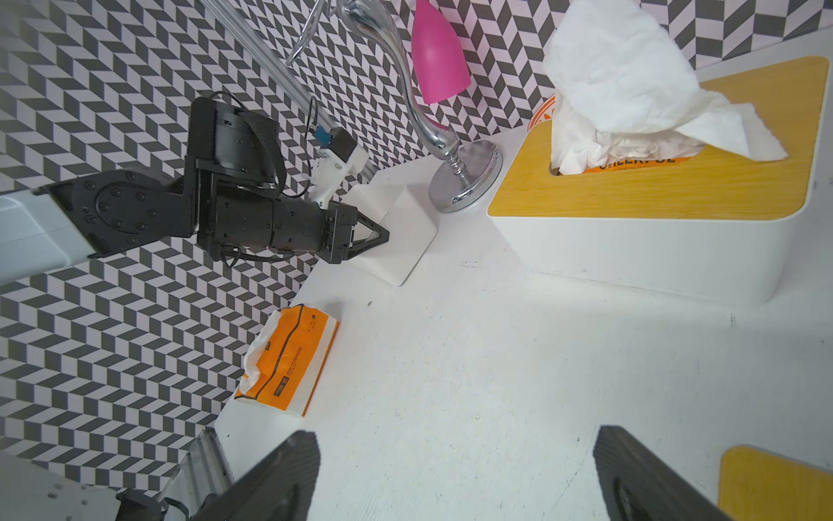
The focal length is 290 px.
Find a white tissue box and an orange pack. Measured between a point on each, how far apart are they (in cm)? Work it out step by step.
White tissue box: at (409, 246), depth ≈ 46.2 cm
Orange pack: at (284, 359), depth ≈ 44.3 cm
Offset across the image ≈ 24.9 cm
Depth offset = 46.2 - 44.3 = 1.9 cm
Straight-line distance = √(offset across the image² + depth offset²) = √(24.9² + 1.9²) = 25.0 cm
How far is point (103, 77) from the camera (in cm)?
49.8
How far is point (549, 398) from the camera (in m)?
0.256
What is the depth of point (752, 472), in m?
0.169
